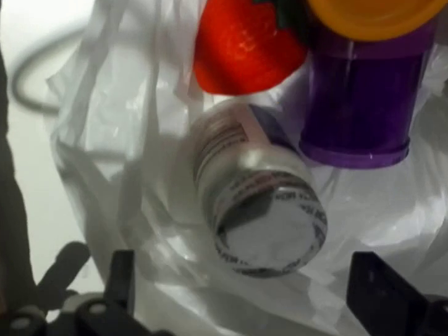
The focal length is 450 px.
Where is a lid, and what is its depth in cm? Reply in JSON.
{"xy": [372, 12], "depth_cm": 14.7}
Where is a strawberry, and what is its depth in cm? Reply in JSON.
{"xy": [249, 55], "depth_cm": 17.0}
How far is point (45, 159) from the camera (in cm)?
23.7
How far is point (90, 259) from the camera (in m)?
0.272
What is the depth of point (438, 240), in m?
0.252
